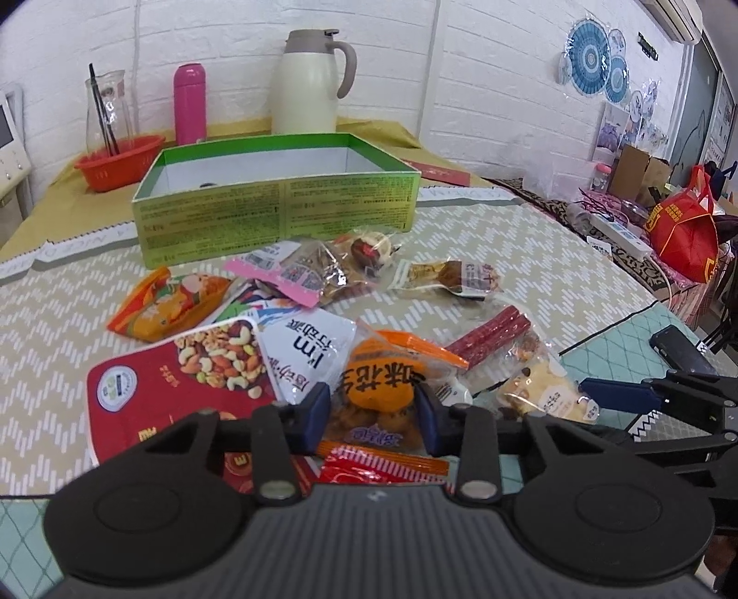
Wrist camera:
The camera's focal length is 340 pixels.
1. Depth of the red wrapper located at x=383, y=466 from the viewer?
5.2in from the camera.
2. Depth of the nut pouch located at x=180, y=378 from the viewer?
6.1in from the camera.
3. Depth of the orange snack bag located at x=378, y=392 from the viewer?
5.8in from the camera.
4. Depth of the green box located at x=276, y=217 from the viewer?
11.6in from the camera.
